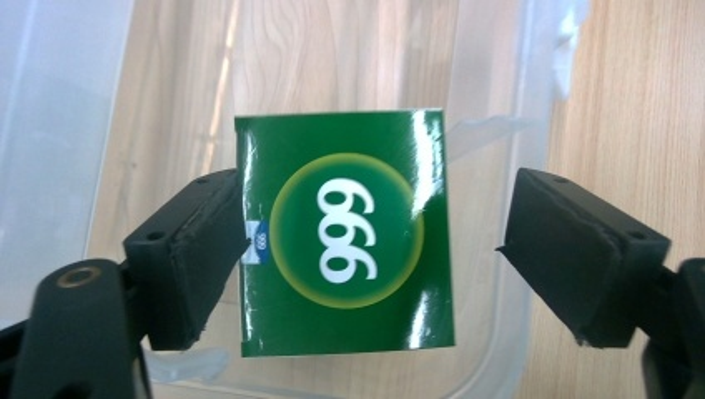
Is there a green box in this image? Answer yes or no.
Yes
